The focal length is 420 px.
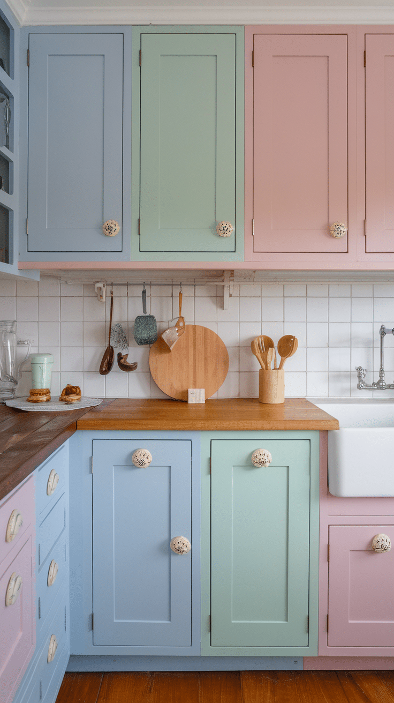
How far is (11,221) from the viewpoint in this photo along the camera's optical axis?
1.62 meters

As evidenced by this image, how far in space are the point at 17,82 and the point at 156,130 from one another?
560 mm

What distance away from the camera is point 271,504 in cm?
147

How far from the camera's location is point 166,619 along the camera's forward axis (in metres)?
1.48

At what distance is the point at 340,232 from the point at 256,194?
355 millimetres

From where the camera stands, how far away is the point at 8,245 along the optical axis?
161 cm

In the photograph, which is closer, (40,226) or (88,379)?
(40,226)

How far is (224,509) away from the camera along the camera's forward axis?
4.83 ft

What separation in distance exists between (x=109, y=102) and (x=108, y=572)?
1.73 m

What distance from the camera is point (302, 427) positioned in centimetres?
144

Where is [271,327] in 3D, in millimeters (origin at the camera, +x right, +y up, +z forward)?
(351, 115, 2004)

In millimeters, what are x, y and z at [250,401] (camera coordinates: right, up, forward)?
(240, -224, 1893)

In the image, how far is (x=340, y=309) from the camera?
2.01 metres

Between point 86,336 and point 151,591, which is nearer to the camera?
point 151,591

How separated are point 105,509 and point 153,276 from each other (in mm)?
1016

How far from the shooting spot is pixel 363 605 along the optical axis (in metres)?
1.47

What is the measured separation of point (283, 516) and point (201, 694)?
2.17 ft

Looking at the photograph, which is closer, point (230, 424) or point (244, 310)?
point (230, 424)

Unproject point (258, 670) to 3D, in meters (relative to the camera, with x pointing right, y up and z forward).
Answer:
(0.23, -1.18, 1.57)

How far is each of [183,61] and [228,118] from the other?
28 cm

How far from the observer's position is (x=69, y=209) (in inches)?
64.6
